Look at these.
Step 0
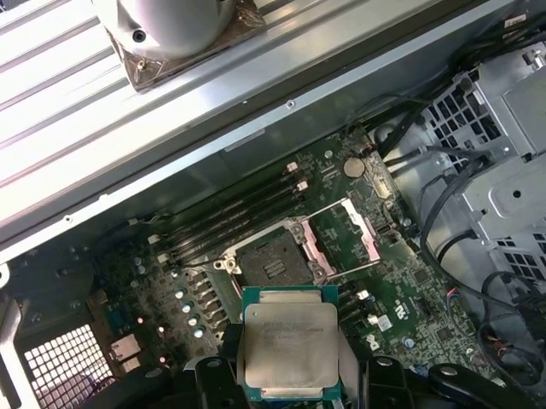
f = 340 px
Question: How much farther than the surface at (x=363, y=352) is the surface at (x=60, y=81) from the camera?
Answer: 252 mm.

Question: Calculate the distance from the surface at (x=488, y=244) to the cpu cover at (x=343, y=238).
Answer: 149 mm.

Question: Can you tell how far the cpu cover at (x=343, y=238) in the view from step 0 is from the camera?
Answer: 329 mm.

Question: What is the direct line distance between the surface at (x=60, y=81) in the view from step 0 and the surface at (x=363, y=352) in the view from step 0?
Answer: 418 mm.

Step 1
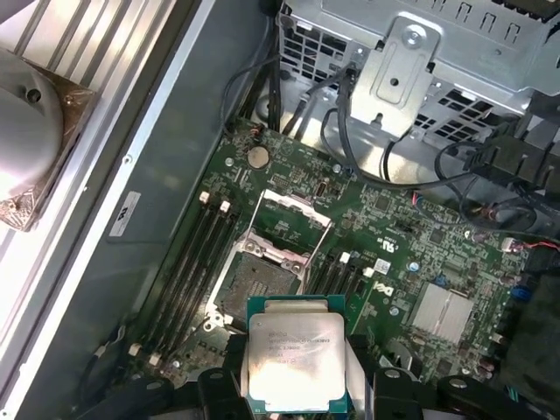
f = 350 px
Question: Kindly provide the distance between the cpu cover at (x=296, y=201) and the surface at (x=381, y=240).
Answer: 85 mm.

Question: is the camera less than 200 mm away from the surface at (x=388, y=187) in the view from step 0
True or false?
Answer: False.

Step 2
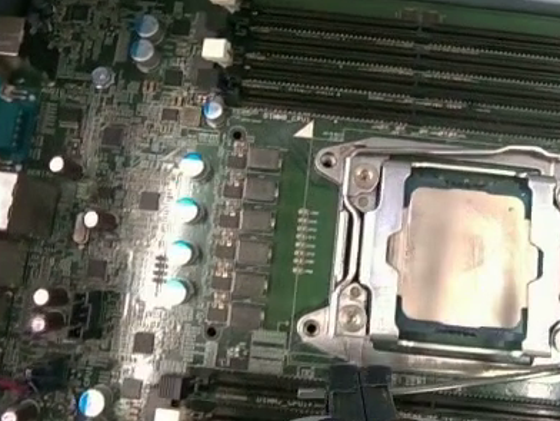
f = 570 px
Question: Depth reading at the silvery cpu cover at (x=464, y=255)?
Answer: 180 mm.

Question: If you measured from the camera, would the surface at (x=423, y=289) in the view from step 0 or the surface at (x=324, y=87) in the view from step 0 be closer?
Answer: The surface at (x=324, y=87) in the view from step 0.

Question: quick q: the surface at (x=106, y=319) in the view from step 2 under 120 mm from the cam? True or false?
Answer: False.

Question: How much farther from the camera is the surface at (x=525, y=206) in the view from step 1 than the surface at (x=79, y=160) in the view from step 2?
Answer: 103 mm.

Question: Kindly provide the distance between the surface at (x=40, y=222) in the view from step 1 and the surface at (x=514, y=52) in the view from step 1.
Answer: 442 mm.

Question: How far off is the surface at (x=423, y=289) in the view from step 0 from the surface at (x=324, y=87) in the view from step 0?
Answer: 231 mm.

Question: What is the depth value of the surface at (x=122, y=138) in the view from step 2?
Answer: 198 mm.

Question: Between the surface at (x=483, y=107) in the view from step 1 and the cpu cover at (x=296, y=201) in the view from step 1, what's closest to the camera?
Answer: The surface at (x=483, y=107) in the view from step 1.

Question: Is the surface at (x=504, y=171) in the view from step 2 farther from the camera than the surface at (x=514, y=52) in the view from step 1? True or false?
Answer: False.

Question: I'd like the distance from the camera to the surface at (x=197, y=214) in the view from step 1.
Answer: 320 mm.

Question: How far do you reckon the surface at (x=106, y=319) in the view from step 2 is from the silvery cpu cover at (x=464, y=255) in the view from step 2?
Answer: 118 mm.

